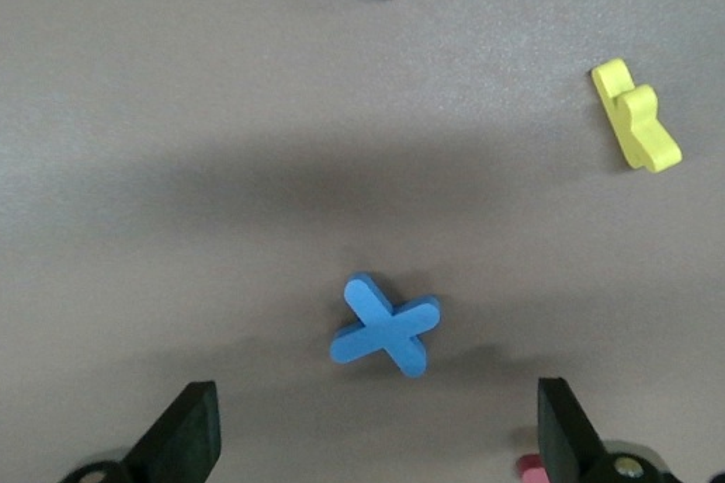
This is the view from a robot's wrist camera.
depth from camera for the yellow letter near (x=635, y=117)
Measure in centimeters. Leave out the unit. 15.3
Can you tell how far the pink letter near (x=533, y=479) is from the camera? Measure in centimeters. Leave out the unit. 18.0
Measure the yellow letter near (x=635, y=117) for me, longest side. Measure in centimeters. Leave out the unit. 3.6
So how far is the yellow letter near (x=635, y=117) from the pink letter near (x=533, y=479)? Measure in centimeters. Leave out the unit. 12.2
